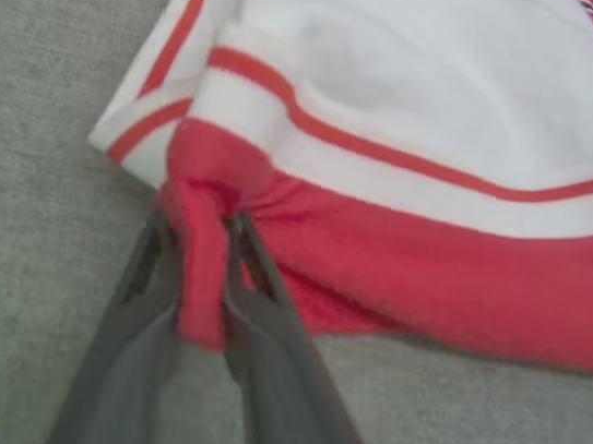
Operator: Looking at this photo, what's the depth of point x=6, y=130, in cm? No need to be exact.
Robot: Point x=6, y=130 sits about 11 cm away.
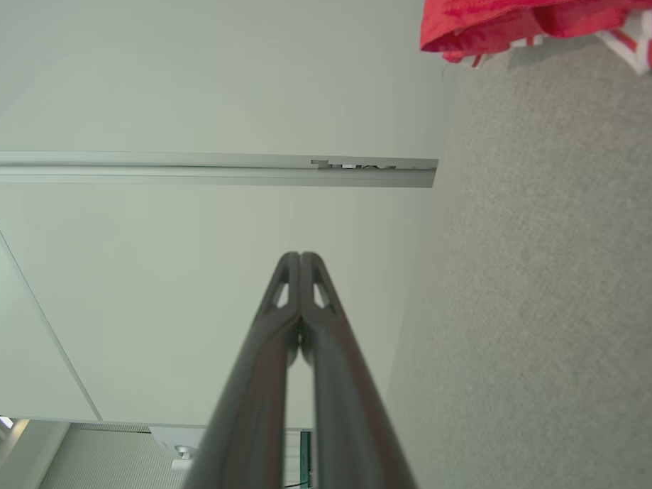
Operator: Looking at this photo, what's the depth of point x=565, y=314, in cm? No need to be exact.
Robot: Point x=565, y=314 sits about 19 cm away.
